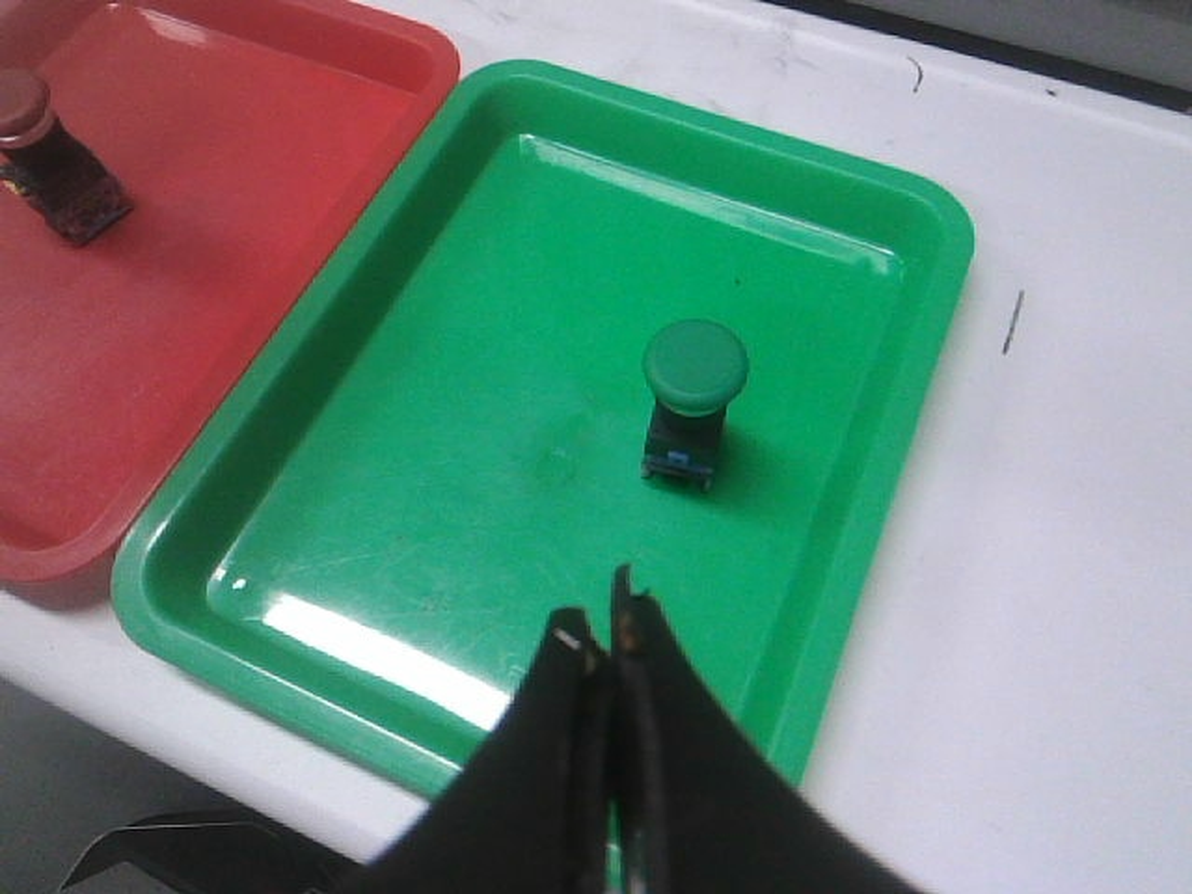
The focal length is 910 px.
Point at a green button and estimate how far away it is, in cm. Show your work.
Position in the image: (697, 364)
Edges: (659, 400), (729, 331)
Size in the image = sqrt((729 - 659)^2 + (400 - 331)^2) = 98 px
Physical size: about 3.7 cm
Depth = focal length * physical size / size in the image = 910 * 3.7 / 98 = 34.4 cm
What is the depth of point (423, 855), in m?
0.07
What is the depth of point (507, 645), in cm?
35.7
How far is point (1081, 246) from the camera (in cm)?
44.6
